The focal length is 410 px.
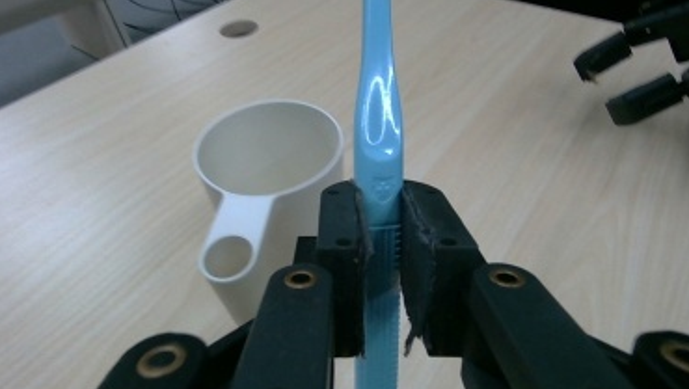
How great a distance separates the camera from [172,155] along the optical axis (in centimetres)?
34.5

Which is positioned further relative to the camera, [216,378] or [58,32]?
[58,32]

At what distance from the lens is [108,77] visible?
0.438 metres

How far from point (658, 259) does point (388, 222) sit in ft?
0.824

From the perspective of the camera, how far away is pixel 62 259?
0.910 feet

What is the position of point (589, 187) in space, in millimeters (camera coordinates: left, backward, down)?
(-184, -301, -6)

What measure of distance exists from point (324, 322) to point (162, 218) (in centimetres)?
27.3

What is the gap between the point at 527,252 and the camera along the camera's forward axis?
26.5 cm

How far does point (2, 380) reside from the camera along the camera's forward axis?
0.736 ft

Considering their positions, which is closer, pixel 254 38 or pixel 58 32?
pixel 254 38

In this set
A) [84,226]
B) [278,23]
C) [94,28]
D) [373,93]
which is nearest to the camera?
[373,93]

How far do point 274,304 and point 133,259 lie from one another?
0.828ft

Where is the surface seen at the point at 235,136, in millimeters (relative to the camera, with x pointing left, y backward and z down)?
(62, -229, -33)

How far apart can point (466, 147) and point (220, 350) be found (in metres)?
0.304

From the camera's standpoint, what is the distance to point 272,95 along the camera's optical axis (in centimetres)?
39.9

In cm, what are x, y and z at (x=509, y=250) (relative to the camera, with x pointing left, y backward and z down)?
(-10.9, -26.6, 3.7)

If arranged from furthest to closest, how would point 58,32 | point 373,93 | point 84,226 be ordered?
point 58,32 → point 84,226 → point 373,93

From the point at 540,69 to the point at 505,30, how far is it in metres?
0.088

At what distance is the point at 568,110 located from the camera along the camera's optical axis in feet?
1.192

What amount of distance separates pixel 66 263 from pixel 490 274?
0.983ft

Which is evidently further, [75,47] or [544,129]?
[75,47]

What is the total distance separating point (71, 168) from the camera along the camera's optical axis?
0.340 m

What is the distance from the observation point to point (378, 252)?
98mm
